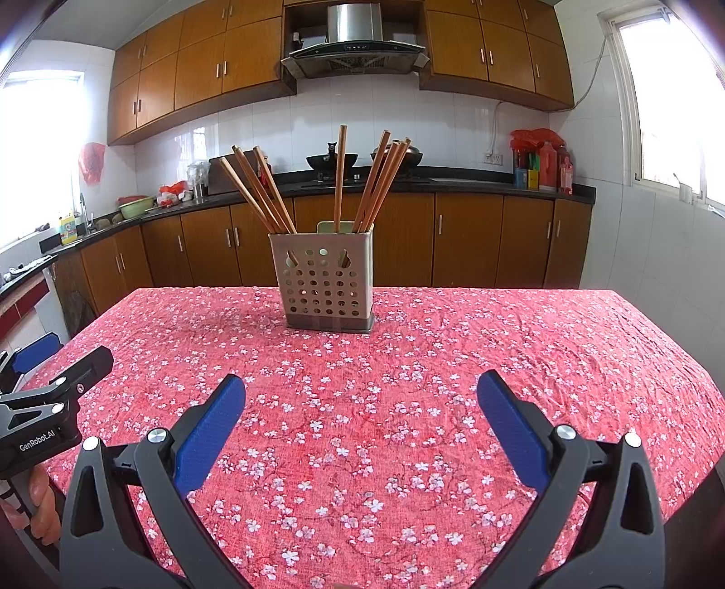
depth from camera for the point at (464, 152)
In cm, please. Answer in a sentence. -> Looking through the camera, the point at (464, 152) is about 171.4cm away.
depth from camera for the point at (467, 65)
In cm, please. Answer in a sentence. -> Looking through the camera, the point at (467, 65) is about 116.2cm away.
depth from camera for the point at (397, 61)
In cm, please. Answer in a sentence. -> Looking through the camera, the point at (397, 61) is about 127.3cm away.
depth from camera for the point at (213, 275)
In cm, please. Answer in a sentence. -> Looking through the camera, the point at (213, 275) is about 153.6cm away.
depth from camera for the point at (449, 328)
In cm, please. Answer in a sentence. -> Looking through the camera, the point at (449, 328) is about 38.2cm away.
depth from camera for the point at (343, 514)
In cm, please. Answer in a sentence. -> Looking through the camera, the point at (343, 514) is about 15.6cm away.
